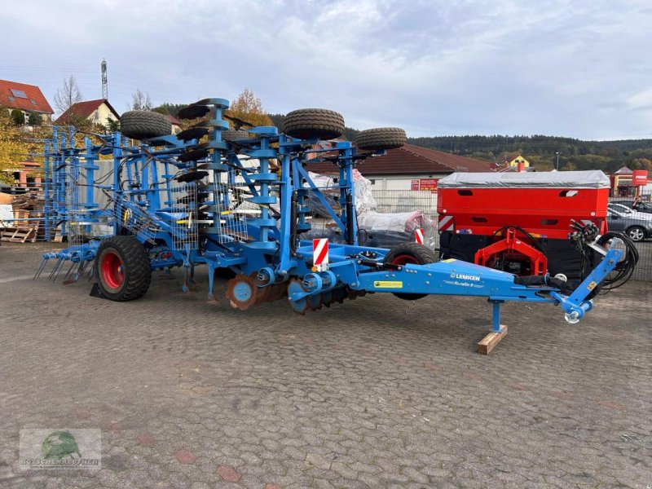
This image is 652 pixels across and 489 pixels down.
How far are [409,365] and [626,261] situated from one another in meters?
2.65

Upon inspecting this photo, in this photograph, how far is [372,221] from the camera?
34.9ft

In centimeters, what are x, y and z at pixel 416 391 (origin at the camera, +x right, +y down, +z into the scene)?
(76, 124, 408)

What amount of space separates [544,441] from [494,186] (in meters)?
5.98

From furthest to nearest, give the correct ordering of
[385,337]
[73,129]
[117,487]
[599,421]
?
[73,129], [385,337], [599,421], [117,487]

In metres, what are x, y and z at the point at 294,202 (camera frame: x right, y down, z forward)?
(-0.42, -0.56, 6.42)

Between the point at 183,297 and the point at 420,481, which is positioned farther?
the point at 183,297

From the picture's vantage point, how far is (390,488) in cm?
275

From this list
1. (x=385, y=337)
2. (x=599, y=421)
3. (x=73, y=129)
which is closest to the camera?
(x=599, y=421)

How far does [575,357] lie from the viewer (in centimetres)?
505

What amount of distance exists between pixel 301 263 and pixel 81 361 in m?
2.75

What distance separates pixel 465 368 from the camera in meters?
4.63

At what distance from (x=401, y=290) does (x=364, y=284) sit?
19.5 inches

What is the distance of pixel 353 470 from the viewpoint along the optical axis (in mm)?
2912

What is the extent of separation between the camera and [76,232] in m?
8.61

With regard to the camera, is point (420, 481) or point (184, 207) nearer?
point (420, 481)

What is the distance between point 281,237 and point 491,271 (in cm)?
259

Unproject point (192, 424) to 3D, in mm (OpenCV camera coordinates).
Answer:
(-948, 1278, 3449)

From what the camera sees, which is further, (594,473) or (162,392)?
(162,392)

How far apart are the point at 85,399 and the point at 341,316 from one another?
11.5ft

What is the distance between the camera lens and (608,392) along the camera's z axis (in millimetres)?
4129

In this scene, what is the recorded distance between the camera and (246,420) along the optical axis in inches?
138

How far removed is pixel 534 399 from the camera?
3957 mm
